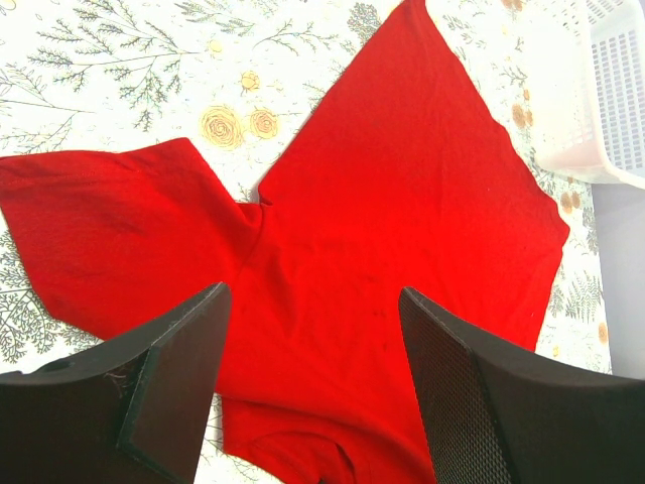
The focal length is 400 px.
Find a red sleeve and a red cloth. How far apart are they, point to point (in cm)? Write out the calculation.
Red sleeve: at (122, 234), depth ≈ 26.7 cm
Red cloth: at (401, 189), depth ≈ 43.1 cm
Difference across the image ≈ 23.1 cm
Depth difference = 43.1 - 26.7 = 16.4 cm
Straight-line distance = √(difference across the image² + depth difference²) = √(23.1² + 16.4²) = 28.3 cm
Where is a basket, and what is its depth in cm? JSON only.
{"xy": [583, 44], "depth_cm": 53.8}
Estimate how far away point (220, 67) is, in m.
0.33
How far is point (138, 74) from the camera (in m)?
0.29
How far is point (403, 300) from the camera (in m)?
0.14
